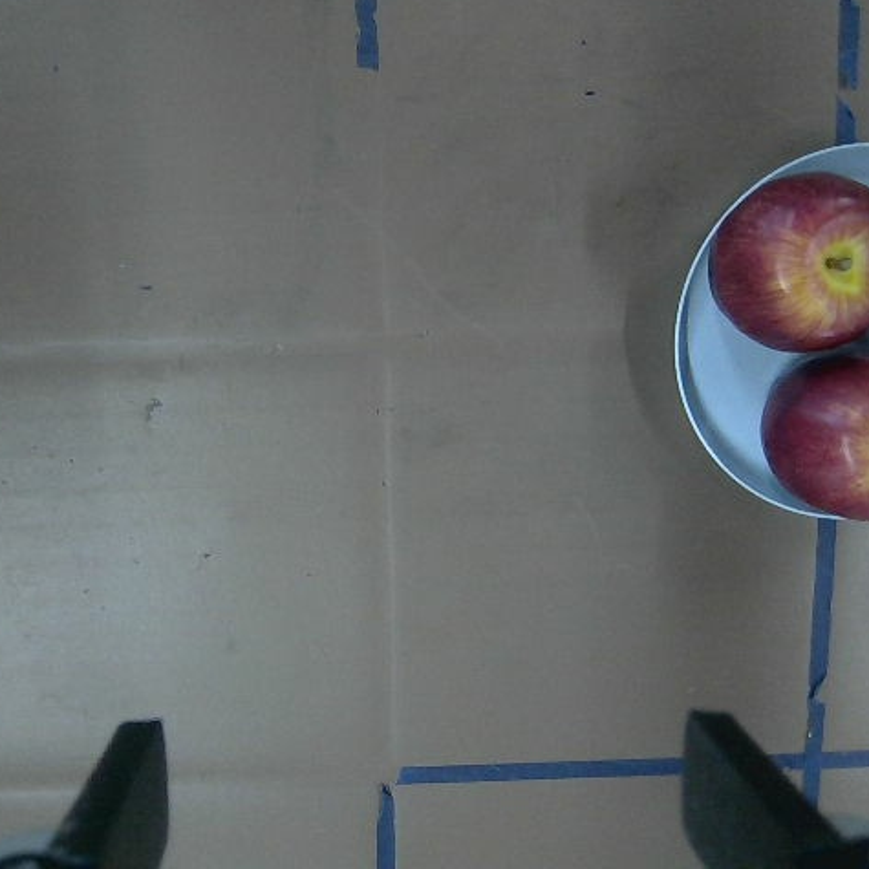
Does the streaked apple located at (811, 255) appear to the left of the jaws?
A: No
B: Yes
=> A
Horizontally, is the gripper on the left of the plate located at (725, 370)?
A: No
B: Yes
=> B
